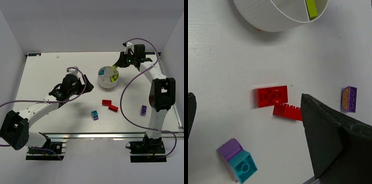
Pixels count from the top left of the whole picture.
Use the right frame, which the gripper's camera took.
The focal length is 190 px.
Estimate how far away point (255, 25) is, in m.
0.30
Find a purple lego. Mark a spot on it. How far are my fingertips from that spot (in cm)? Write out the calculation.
Where the fingertips would meet: pixel (247, 97), depth ≈ 14.9 cm
Purple lego: pixel (349, 99), depth ≈ 45.6 cm
Forward = object depth − fingertip depth = 45.6 − 14.9 = 30.7 cm
Right of the fingertips ≈ 23.5 cm
Down from the fingertips ≈ 3.8 cm
Straight-line distance = √(forward² + right² + down²) = √(30.7² + 23.5² + 3.8²) = 38.8 cm
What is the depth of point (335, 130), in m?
0.09
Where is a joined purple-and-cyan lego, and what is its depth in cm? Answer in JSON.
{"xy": [238, 160], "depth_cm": 27.0}
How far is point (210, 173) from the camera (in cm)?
28.6
